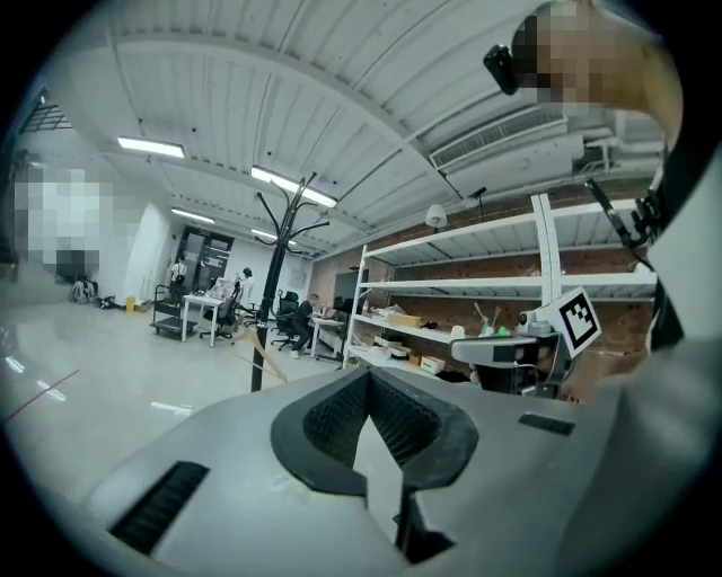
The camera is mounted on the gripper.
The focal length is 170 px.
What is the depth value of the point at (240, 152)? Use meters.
around 1.710 meters
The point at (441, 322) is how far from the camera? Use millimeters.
around 1874 millimeters
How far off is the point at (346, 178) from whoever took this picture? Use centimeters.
around 220.8 centimeters
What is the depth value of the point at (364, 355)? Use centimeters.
around 187.6 centimeters
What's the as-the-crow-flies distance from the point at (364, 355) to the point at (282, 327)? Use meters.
around 2.080 meters
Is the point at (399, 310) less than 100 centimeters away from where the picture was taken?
no
